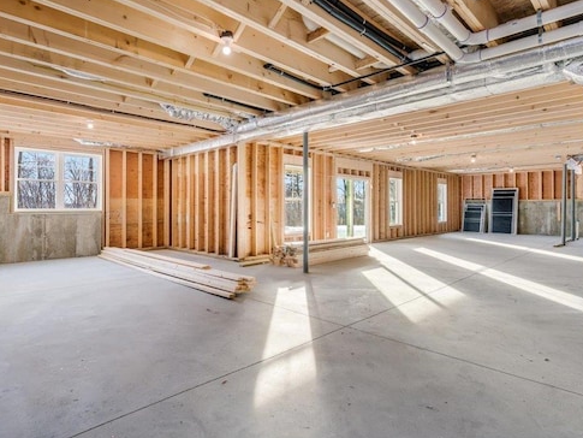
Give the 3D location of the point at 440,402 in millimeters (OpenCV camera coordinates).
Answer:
(865, 1074, 2127)

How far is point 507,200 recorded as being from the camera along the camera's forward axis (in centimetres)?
1409

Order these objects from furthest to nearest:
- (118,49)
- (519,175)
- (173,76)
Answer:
1. (519,175)
2. (173,76)
3. (118,49)

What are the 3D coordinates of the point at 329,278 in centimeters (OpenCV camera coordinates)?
(59, 93, 550)

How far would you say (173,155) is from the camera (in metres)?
8.63

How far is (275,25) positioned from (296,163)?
17.8ft

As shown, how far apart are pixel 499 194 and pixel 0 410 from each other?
52.8 feet

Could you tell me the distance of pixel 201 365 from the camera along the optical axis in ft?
8.18

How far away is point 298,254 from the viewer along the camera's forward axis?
6542 millimetres

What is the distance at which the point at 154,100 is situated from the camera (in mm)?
4491

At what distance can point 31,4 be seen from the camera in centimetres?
251

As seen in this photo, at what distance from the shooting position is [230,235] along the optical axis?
7388mm

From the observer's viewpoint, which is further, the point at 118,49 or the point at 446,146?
the point at 446,146

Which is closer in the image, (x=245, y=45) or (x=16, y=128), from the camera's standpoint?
(x=245, y=45)

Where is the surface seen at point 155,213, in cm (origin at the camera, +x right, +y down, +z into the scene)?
(-369, -15, 893)

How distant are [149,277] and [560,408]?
5.13 metres

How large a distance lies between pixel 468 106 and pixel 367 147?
356 centimetres

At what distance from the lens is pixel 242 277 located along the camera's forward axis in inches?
177

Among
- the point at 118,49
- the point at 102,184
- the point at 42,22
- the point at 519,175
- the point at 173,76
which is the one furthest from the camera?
the point at 519,175

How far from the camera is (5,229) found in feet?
21.5

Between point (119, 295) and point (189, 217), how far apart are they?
14.1ft

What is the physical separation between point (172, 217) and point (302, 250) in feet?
14.2
